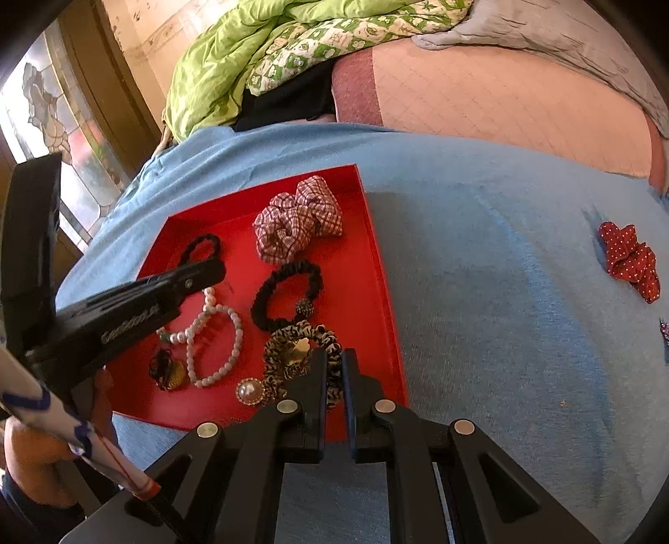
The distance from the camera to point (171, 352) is 185 mm.
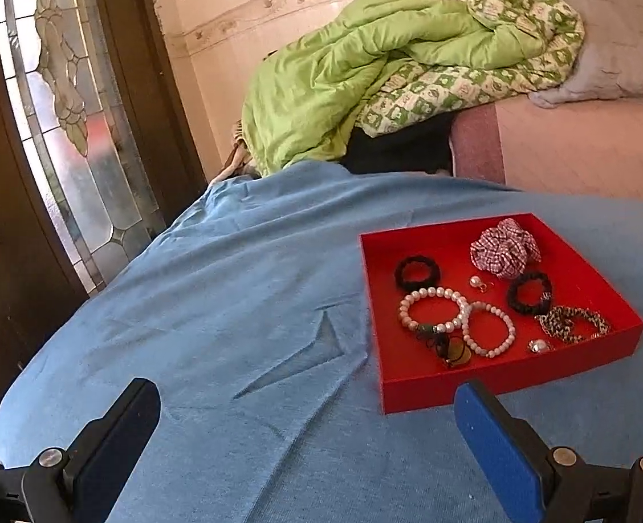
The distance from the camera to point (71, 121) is 731 mm.
